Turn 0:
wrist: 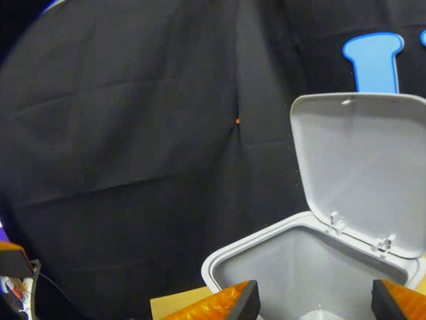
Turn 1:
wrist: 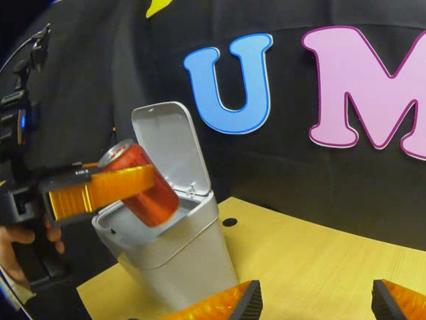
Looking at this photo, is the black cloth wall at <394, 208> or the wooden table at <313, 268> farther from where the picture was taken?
the wooden table
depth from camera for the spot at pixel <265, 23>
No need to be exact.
49cm
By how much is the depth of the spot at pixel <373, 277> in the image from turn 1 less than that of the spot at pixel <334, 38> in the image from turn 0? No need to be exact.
8cm
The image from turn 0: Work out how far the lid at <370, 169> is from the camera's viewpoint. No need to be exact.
21cm
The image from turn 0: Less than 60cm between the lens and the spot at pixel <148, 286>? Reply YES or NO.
NO
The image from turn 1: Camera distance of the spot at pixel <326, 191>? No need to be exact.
55cm
